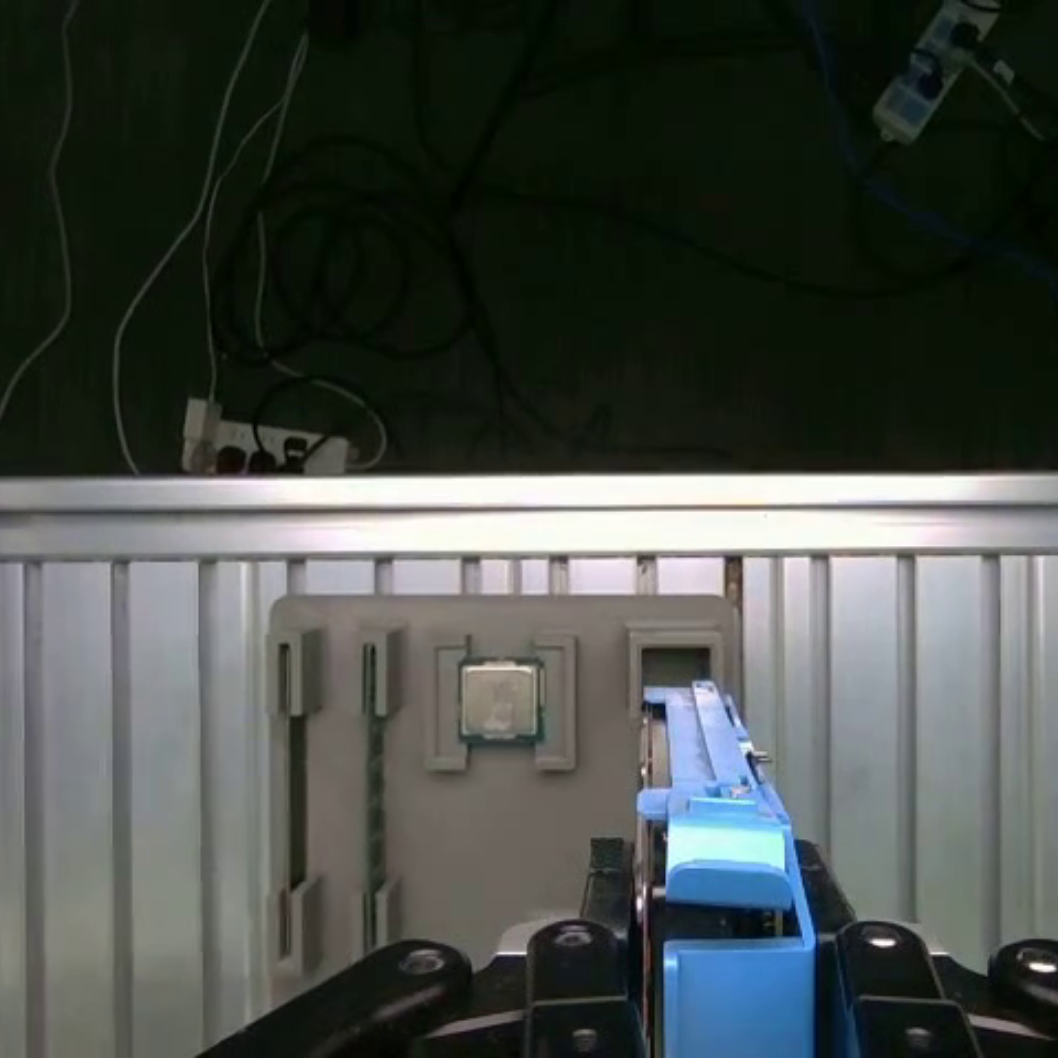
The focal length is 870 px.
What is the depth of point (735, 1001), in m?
0.116
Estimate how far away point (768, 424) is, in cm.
124.1
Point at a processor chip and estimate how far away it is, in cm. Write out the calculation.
Position in the image: (501, 693)
Edges: (461, 700), (541, 700)
Span in the image = 541 - 461 = 80 px
True span ≈ 3.4 cm
Distance = focal length * true span / span in the image = 870 * 3.4 / 80 = 37.0 cm
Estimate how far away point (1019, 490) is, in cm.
40.3
